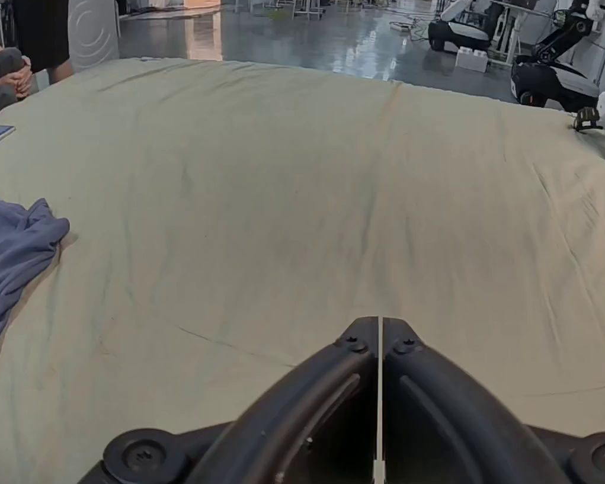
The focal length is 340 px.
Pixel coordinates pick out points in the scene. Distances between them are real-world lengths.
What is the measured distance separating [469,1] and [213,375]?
3924mm

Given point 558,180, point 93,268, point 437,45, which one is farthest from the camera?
point 437,45

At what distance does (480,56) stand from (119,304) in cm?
334.2

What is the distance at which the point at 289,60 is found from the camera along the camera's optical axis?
2730 mm

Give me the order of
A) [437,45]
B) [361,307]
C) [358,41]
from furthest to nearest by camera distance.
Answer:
1. [358,41]
2. [437,45]
3. [361,307]

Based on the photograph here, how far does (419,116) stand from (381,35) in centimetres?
397.3

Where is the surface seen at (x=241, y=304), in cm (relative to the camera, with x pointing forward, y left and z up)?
(31.2, 5.7, -5.8)

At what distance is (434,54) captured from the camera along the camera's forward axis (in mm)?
3043

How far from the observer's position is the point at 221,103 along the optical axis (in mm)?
654

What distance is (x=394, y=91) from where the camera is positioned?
0.726 m

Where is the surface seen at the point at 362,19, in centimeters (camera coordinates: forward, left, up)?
(442.3, -81.4, 347.3)

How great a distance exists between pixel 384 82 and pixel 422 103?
0.527ft

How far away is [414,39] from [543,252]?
423.9 centimetres

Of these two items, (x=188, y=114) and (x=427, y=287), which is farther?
(x=188, y=114)

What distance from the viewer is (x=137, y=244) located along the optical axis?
0.365 meters

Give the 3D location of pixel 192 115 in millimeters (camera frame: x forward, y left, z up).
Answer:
(610, 223, 231)

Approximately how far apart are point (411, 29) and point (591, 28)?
9.702 ft

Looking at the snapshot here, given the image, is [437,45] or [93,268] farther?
[437,45]

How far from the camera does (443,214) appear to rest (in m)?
0.392

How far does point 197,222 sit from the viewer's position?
392mm

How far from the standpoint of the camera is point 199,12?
5.054 meters

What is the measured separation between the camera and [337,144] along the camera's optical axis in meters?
0.524
